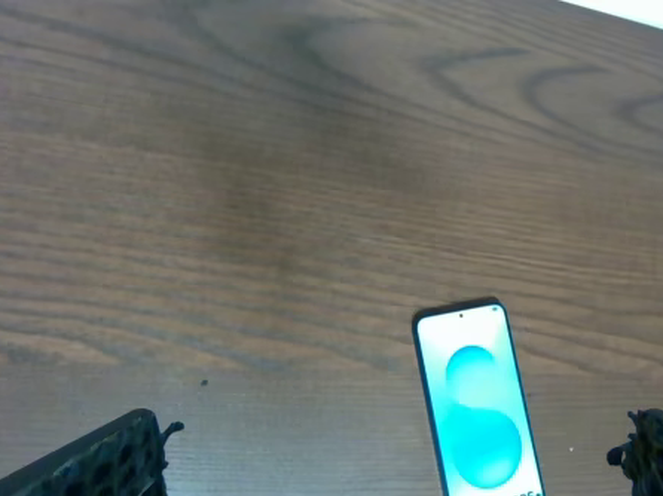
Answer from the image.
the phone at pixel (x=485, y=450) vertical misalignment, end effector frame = 19.7 centimeters down
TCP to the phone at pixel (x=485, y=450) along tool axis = 18.1 centimeters
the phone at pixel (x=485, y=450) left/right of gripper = Right
